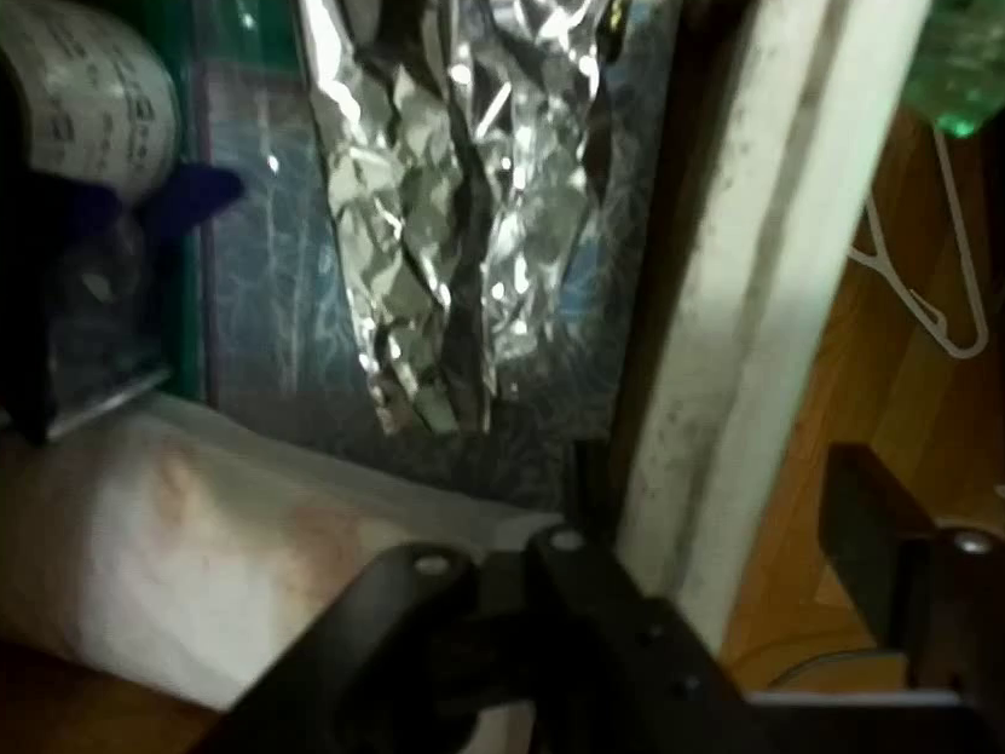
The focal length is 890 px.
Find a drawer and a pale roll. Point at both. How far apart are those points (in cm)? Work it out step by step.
Drawer: pixel (745, 329), depth ≈ 14.2 cm
Pale roll: pixel (221, 545), depth ≈ 23.7 cm
Gap across the image ≈ 12.9 cm
Depth gap = 23.7 - 14.2 = 9.5 cm
Distance = √(gap across the image² + depth gap²) = √(12.9² + 9.5²) = 16.0 cm
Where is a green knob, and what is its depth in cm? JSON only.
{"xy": [985, 51], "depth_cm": 16.9}
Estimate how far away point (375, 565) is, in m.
0.118
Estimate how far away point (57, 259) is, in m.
0.204
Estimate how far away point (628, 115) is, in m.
0.220
